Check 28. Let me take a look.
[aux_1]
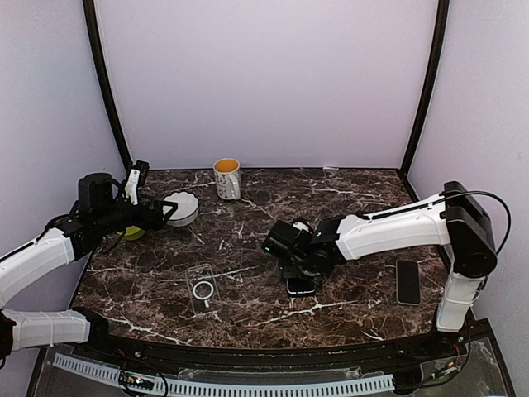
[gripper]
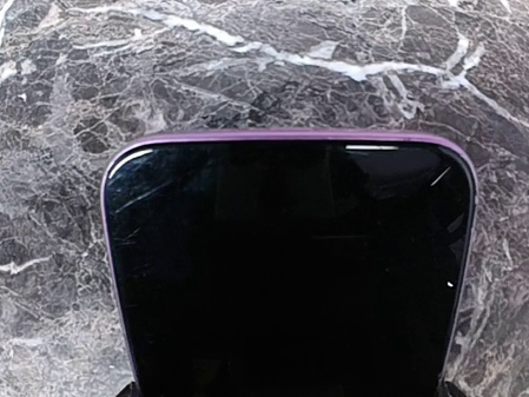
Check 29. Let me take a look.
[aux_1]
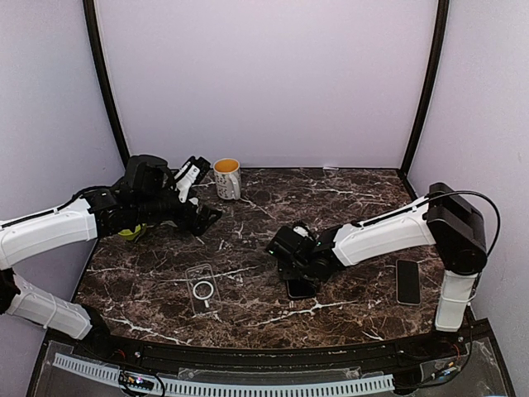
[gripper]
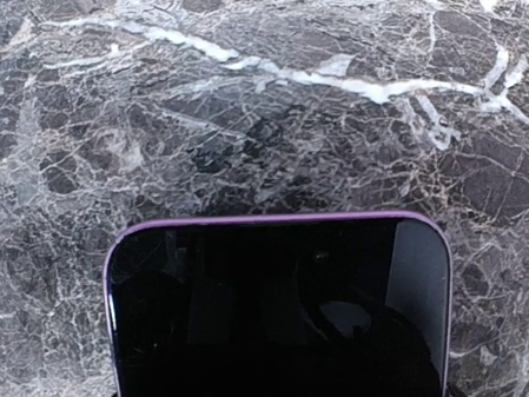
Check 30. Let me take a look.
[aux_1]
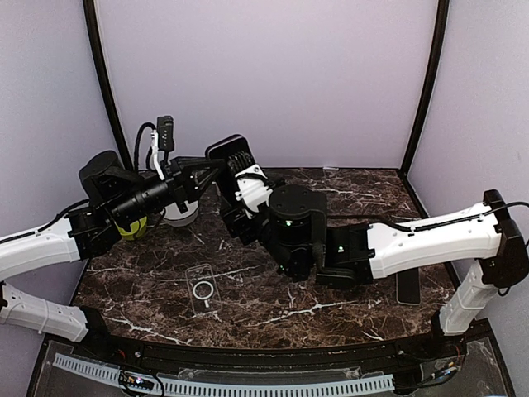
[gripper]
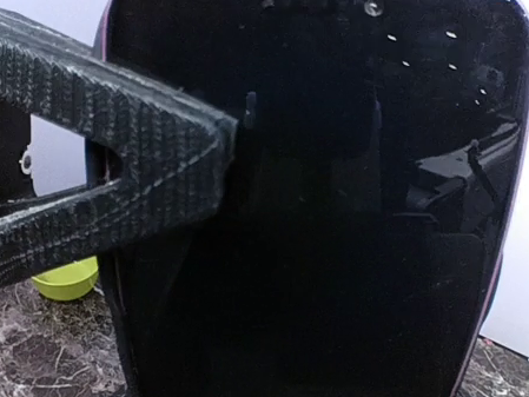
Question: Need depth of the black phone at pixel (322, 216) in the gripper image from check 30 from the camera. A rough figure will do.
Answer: ~3 inches

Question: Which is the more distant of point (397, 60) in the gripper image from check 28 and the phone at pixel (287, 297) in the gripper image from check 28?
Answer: point (397, 60) in the gripper image from check 28

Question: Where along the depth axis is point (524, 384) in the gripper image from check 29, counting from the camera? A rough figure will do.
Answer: ~4 inches

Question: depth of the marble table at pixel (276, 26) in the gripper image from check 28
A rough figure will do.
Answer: ~6 inches

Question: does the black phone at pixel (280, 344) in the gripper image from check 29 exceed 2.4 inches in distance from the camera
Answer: yes

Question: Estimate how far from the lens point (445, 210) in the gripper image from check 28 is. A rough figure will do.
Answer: ~3 inches

